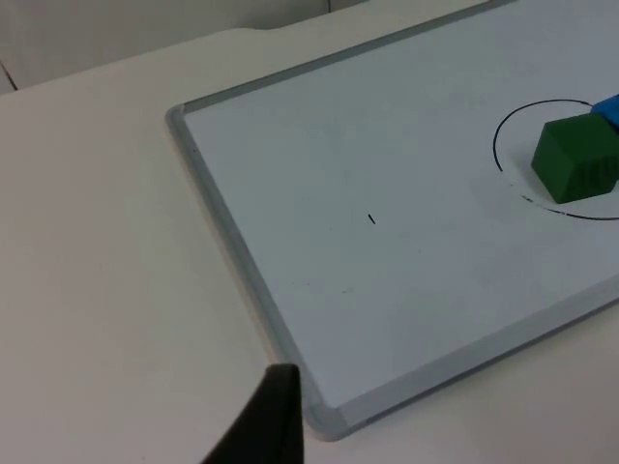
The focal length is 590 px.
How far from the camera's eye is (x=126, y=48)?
71.2cm

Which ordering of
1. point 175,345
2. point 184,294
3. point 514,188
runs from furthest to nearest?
point 514,188, point 184,294, point 175,345

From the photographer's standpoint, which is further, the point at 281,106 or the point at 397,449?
the point at 281,106

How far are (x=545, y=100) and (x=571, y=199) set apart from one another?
139 mm

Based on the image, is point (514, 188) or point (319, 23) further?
point (319, 23)

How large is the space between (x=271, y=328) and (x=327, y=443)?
9.8 centimetres

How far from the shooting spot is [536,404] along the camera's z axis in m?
0.398

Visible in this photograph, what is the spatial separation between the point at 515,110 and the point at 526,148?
5.6 cm

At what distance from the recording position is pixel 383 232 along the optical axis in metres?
0.501

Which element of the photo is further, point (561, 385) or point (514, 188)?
point (514, 188)

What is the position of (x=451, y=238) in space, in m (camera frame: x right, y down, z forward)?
(0.114, -0.004, 0.490)

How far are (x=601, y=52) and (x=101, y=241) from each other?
0.543 meters

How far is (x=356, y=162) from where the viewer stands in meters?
0.558

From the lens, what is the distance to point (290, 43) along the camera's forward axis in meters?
0.705

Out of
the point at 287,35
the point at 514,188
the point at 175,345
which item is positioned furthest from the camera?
the point at 287,35

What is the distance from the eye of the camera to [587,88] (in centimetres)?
59.9

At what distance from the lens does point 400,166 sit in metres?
0.549

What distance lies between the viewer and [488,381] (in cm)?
41.1

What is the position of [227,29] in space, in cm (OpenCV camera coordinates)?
(-10.7, -26.6, 74.5)

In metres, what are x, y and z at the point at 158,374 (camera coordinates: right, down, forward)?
(-0.113, 0.096, 0.435)

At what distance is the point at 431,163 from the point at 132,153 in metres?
0.296

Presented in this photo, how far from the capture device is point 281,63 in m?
0.680

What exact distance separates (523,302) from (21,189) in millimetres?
466
